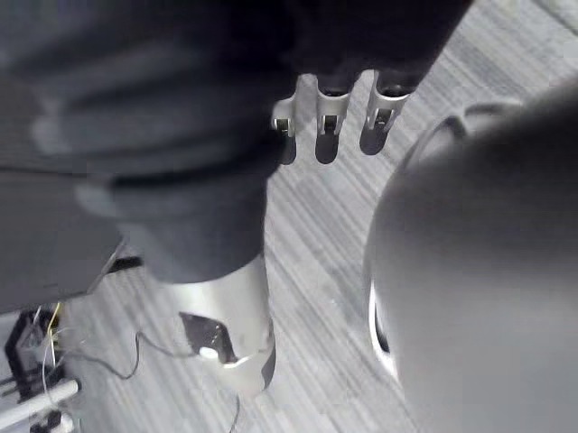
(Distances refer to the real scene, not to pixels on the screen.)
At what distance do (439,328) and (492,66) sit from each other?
1.961 ft

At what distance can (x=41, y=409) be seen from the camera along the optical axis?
1.05m

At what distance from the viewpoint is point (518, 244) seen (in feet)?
0.35

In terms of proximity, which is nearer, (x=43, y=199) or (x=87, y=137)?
(x=87, y=137)

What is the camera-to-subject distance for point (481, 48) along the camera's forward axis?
51.0 cm

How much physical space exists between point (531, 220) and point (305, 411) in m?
0.76

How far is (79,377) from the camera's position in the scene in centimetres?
124.6

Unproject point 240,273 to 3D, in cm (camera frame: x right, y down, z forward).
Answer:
(-1.0, 1.1, 6.2)

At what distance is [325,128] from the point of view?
0.512 ft

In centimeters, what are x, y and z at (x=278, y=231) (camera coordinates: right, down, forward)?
(-1.0, 1.5, 72.8)

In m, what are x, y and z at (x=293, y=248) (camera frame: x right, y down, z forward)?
(0.030, 0.059, 0.707)

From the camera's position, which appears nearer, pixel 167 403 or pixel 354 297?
pixel 354 297

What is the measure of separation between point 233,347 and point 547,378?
0.356ft

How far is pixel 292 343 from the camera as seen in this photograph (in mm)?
712

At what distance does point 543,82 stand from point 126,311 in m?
1.34

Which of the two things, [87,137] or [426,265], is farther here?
[426,265]

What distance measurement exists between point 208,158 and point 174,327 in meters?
1.01

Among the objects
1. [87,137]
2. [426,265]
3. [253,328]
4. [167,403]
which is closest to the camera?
[87,137]

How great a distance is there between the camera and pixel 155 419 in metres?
0.97

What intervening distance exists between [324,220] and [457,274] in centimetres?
54.5

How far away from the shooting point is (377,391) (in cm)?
60.8

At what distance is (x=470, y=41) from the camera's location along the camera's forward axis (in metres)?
0.52

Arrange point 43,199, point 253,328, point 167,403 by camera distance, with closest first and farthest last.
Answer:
point 253,328 < point 43,199 < point 167,403
